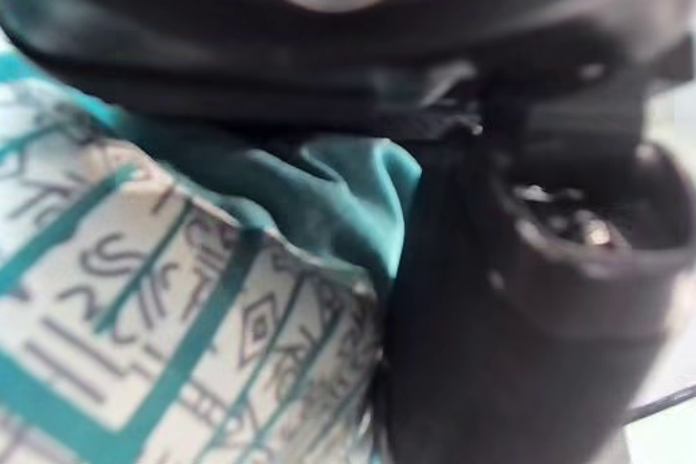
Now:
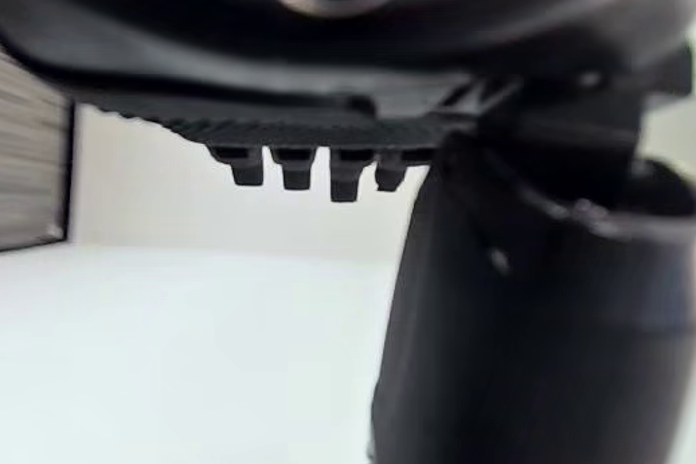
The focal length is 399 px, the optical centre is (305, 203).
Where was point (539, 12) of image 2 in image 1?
on the gripper
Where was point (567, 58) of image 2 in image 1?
on the gripper
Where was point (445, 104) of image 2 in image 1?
on the gripper
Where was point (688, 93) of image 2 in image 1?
on the gripper
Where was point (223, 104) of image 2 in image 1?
on the gripper
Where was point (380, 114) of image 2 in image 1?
on the gripper
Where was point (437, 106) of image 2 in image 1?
on the gripper
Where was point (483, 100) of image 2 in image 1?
on the gripper
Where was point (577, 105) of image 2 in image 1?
on the gripper
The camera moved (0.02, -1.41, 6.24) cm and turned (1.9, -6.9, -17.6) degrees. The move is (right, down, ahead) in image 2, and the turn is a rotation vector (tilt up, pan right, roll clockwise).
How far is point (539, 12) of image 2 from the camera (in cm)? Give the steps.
Same point in image 1: it moves with the camera, so can't triangulate
Depth by eye: about 4.3 cm
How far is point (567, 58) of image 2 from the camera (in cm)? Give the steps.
Same point in image 1: it moves with the camera, so can't triangulate
Depth by eye: about 4.6 cm
